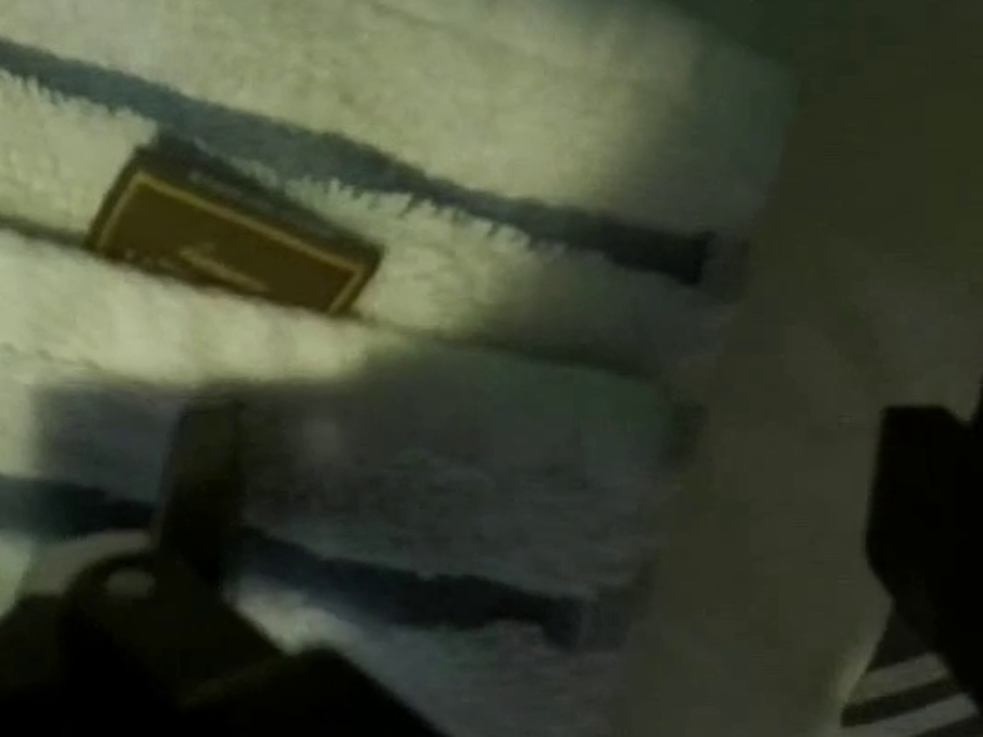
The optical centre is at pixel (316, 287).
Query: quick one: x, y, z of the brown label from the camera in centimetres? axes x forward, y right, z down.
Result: (15.9, -1.5, -0.8)
